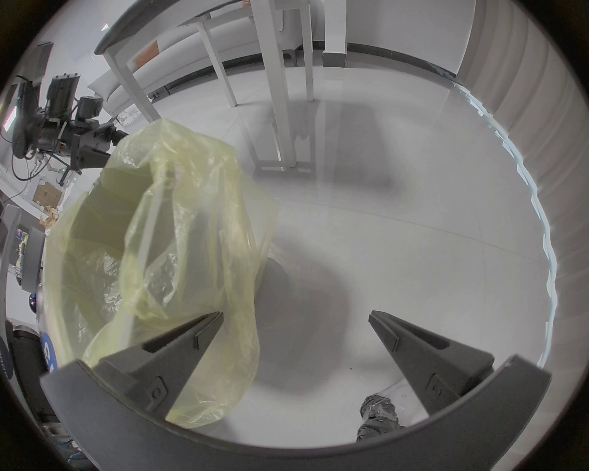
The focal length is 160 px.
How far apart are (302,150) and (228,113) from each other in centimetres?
42.9

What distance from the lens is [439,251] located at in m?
0.257

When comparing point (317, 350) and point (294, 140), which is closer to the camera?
point (317, 350)

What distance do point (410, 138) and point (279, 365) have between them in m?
0.672

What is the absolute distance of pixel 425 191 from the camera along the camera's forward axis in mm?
308

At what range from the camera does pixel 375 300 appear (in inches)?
9.73

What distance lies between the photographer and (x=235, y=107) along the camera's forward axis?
1.783 feet

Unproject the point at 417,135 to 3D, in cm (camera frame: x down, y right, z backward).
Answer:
(-32.7, 40.1, -38.1)

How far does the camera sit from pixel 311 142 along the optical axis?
396 mm

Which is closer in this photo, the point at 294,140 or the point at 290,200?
the point at 290,200

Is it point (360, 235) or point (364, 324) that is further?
point (360, 235)

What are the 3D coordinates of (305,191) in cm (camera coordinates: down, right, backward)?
(-9.6, 2.3, -33.9)

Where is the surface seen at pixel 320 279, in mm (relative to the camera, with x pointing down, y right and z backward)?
(76, 46, -272)

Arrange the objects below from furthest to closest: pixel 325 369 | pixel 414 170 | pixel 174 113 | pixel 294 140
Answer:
pixel 174 113
pixel 294 140
pixel 414 170
pixel 325 369

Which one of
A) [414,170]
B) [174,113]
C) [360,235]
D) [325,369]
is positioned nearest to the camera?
[325,369]

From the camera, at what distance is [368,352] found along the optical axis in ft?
0.712

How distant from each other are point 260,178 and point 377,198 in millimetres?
272

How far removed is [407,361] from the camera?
0.053m

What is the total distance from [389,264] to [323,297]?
5.31 inches

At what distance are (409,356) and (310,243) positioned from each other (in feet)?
0.817

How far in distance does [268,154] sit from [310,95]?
0.335 metres

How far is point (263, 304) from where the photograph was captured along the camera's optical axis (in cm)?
26.8

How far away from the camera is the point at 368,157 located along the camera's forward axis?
358 mm
